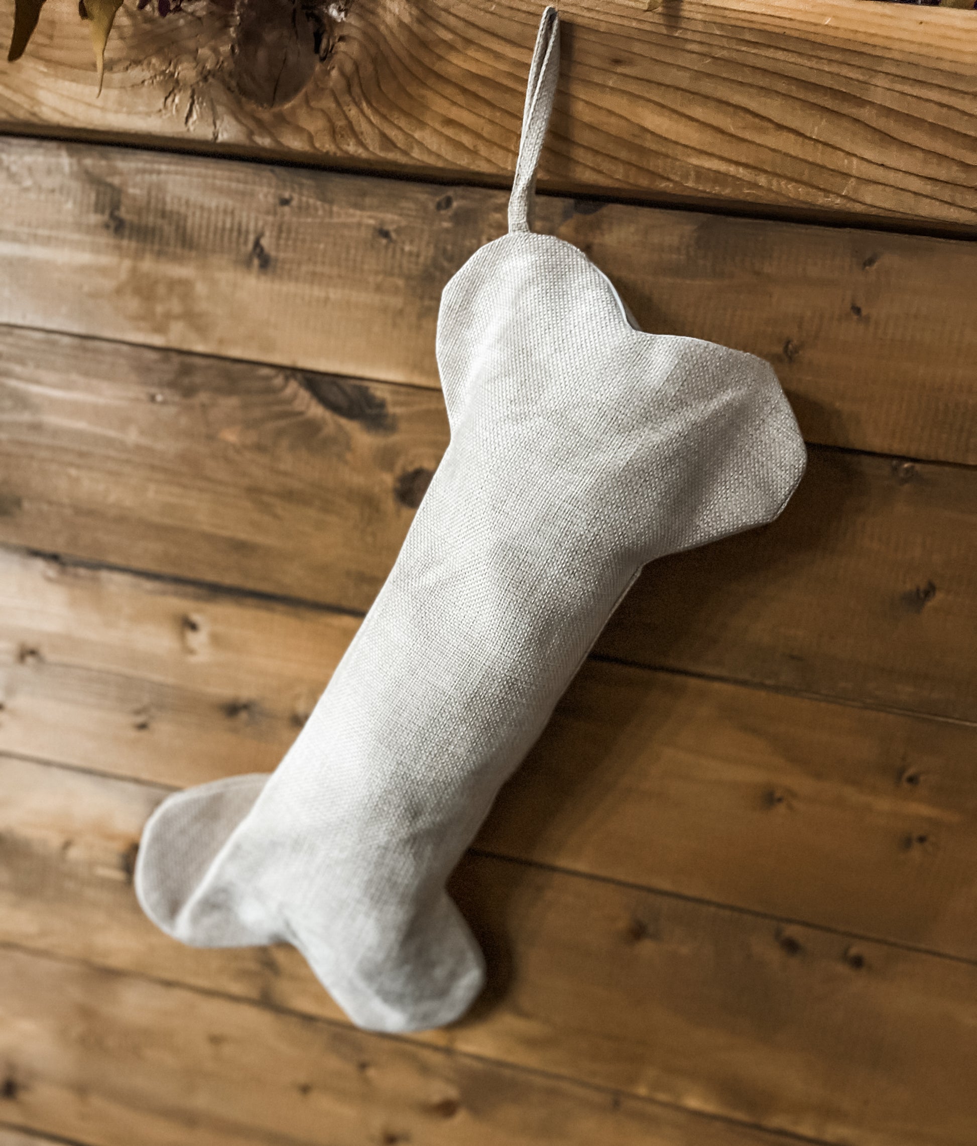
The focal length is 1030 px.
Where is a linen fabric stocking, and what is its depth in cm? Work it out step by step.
Location: (479, 613)
Edges: (293, 943), (555, 15)
Apparent size = sqrt((555 - 293)**2 + (943 - 15)**2) = 964 px
Real size ~ 46.2 cm
Distance = focal length * real size / apparent size = 1030 * 46.2 / 964 = 49.4 cm
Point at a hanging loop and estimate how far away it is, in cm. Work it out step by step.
Location: (534, 117)
Edges: (516, 229), (553, 9)
Apparent size = sqrt((553 - 516)**2 + (229 - 9)**2) = 223 px
Real size ~ 10.9 cm
Distance = focal length * real size / apparent size = 1030 * 10.9 / 223 = 50.3 cm
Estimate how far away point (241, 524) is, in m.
0.592
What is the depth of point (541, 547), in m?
0.470
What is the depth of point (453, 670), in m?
0.483
